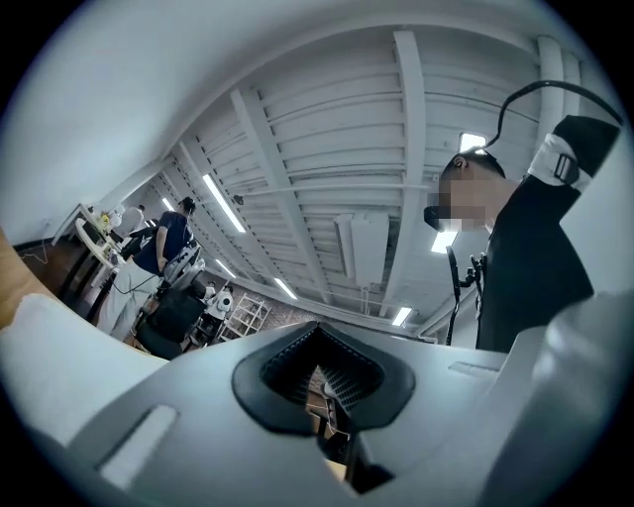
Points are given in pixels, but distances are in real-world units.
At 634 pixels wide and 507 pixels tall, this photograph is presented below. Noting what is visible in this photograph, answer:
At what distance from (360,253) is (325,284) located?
202.2 cm

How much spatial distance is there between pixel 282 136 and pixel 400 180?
5.250 ft

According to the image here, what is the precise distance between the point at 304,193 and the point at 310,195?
4.09 inches

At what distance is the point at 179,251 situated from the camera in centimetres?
113.0

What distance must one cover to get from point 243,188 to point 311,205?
57.91 inches

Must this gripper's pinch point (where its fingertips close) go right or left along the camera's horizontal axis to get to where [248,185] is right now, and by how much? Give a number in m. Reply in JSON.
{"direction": "left", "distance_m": 1.283}

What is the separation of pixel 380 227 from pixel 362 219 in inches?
10.49

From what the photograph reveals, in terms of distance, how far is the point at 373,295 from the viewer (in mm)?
3764

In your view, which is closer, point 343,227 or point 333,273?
point 343,227

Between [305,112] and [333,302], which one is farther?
[333,302]

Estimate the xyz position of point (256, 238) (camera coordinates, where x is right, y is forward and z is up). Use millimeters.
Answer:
(-1610, 3870, 348)

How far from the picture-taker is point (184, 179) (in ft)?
10.161

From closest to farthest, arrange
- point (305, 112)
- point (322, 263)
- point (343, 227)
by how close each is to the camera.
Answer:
1. point (305, 112)
2. point (343, 227)
3. point (322, 263)

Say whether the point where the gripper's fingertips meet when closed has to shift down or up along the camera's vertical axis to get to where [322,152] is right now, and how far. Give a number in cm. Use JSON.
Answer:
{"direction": "up", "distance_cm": 128.5}

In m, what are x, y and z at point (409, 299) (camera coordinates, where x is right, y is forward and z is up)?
(2.332, 3.281, -1.211)

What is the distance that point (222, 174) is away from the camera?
2548mm

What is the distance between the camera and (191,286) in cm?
146.9

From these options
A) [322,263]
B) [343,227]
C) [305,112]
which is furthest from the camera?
[322,263]

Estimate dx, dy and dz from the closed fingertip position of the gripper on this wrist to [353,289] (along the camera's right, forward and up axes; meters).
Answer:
(1.009, 3.840, -1.003)

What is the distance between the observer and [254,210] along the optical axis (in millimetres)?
3047

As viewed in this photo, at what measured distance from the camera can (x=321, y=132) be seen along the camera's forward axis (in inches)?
58.59

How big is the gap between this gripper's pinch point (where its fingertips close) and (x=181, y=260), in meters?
1.646

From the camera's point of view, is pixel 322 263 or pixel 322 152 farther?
pixel 322 263

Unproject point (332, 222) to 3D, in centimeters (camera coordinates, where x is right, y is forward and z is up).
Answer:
(27.9, 249.7, 48.8)

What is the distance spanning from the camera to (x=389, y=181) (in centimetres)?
163.8

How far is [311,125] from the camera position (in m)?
1.455

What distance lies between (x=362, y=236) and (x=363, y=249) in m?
0.257
